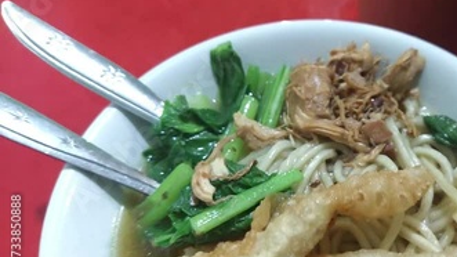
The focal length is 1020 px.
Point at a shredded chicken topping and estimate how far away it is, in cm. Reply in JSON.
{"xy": [351, 97], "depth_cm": 36.9}
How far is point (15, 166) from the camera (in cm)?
40.2
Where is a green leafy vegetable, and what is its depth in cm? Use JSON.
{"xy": [196, 145], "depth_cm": 36.8}
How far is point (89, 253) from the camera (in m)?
0.344
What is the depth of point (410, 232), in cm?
34.9
